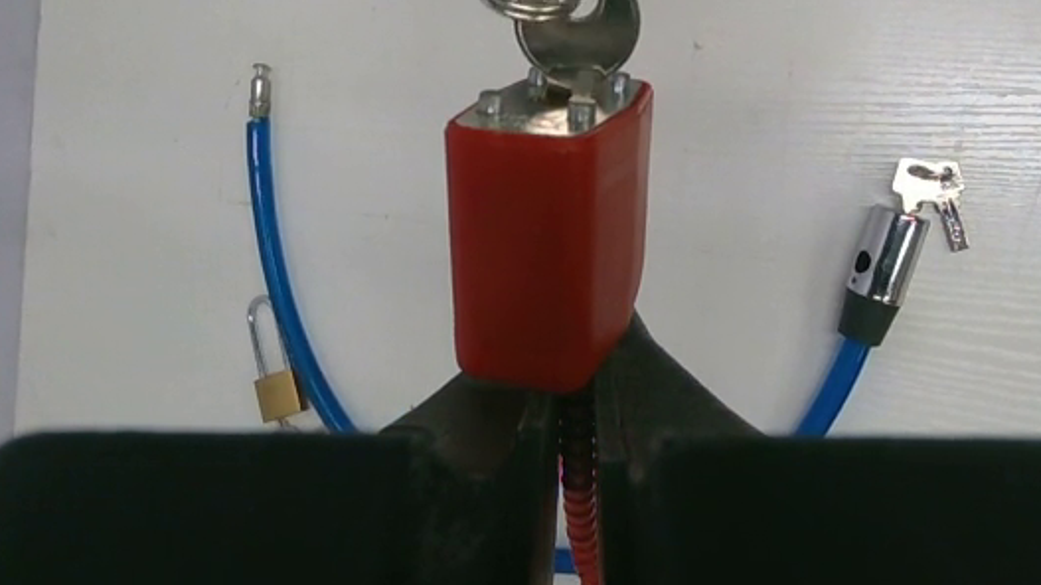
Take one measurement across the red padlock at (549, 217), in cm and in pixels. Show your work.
Physical size ≈ 3.5 cm
Edge pixels: (549, 89), (549, 390)
Apparent size = 390 - 89 = 301 px
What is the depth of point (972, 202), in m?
0.34
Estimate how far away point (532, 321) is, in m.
0.09
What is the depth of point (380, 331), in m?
0.44
